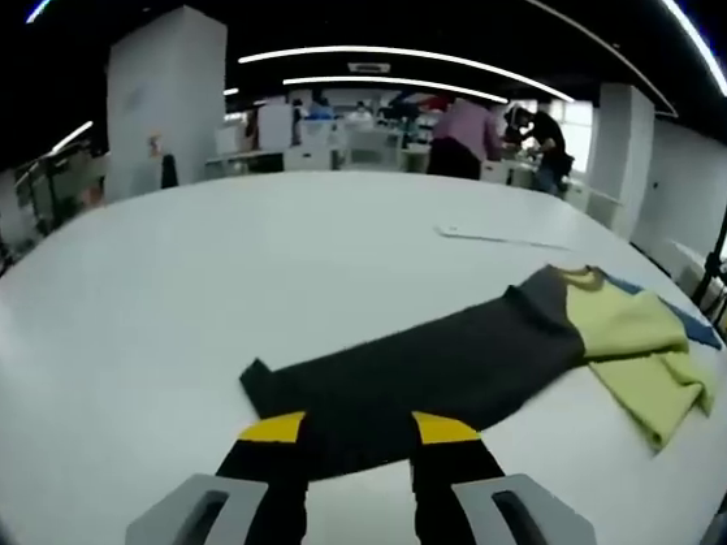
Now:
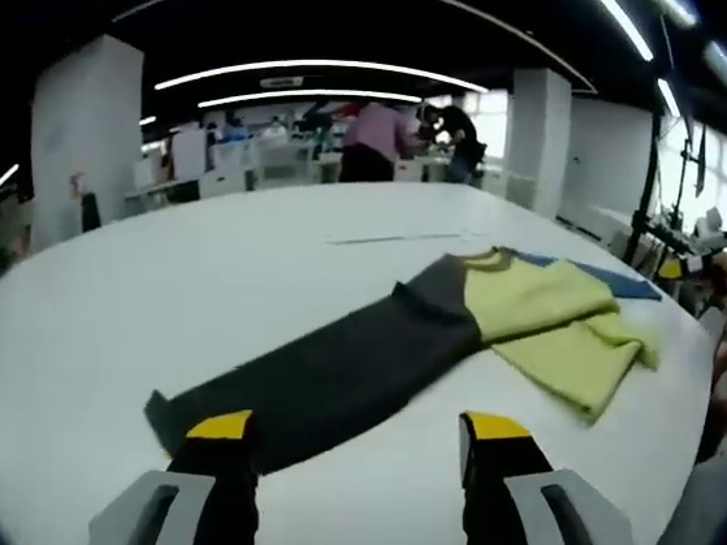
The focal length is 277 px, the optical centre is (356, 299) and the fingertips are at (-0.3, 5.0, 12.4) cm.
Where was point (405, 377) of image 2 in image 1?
[518, 382]
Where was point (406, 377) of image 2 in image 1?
[519, 382]
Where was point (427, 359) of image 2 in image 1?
[536, 367]
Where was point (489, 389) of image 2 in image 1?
[584, 405]
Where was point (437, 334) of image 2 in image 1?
[544, 344]
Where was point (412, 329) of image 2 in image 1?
[522, 335]
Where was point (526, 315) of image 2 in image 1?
[619, 338]
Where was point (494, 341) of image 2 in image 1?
[592, 359]
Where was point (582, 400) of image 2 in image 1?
[656, 429]
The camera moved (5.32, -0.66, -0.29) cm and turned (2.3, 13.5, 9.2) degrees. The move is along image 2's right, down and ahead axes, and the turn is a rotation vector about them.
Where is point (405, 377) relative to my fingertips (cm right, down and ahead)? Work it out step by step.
In image 1: (518, 382)
Lens distortion: too large to triangulate
Estimated depth ≈ 21.0 cm
Right of the camera ≈ 3.8 cm
Down from the camera ≈ 6.2 cm
Offset = (right, down, depth) − fingertips = (3.8, 6.2, 21.0) − (-0.3, 5.0, 12.4) = (4.1, 1.2, 8.6) cm
Is that point where the fingertips would close? no
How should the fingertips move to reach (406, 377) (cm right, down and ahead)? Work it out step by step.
In image 1: (519, 382)
Lens distortion: too large to triangulate
Estimated depth ≈ 21.0 cm
Right of the camera ≈ 3.9 cm
Down from the camera ≈ 6.2 cm
Offset = (right, down, depth) − fingertips = (3.9, 6.2, 21.0) − (-0.3, 5.0, 12.4) = (4.2, 1.2, 8.6) cm
Is that point where the fingertips would close? no
